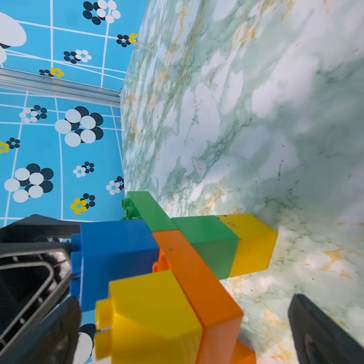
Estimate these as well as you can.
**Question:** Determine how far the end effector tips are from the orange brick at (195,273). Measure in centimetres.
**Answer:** 1.5

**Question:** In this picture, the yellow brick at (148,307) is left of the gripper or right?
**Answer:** left

